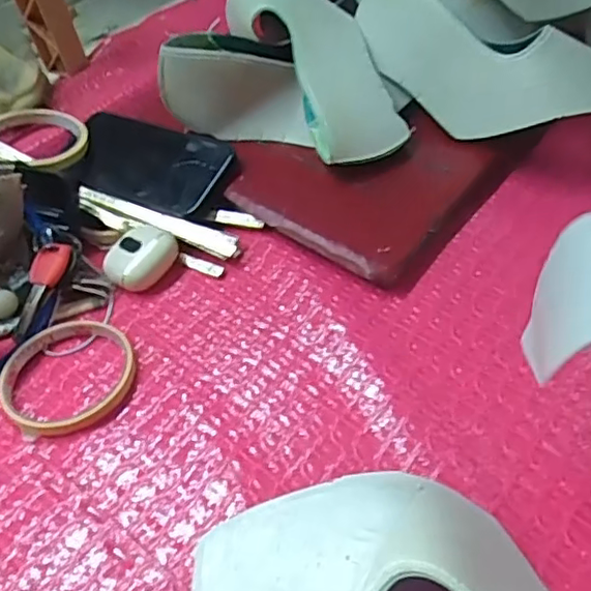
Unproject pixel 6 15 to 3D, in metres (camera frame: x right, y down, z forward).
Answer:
(-0.333, -0.324, 0.727)

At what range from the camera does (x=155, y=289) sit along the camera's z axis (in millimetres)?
479

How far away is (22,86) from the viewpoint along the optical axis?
60.7cm

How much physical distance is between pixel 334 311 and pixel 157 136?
0.242 m

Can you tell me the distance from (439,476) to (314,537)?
0.277ft

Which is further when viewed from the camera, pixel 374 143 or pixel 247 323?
pixel 374 143

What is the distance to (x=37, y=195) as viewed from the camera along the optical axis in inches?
19.62

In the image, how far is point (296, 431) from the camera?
15.04 inches

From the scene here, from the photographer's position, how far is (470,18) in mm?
510

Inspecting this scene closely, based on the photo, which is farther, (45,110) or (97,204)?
(45,110)

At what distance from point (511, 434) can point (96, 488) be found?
0.792 feet

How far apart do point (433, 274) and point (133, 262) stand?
0.725ft

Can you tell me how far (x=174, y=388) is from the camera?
0.412m

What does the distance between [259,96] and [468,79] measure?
176 millimetres

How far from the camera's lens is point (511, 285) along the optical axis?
43.5 cm

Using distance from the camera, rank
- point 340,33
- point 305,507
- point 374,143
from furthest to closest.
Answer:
point 340,33 → point 374,143 → point 305,507

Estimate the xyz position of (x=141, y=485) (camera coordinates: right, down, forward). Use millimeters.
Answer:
(-89, 110, 374)

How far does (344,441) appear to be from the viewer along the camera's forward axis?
37.4 cm

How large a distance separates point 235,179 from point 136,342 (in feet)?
0.527

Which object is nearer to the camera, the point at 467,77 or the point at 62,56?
the point at 467,77

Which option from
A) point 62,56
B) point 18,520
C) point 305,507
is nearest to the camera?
point 305,507

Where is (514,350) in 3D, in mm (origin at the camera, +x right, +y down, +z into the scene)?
(139, 35, 400)

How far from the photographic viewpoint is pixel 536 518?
1.080 ft
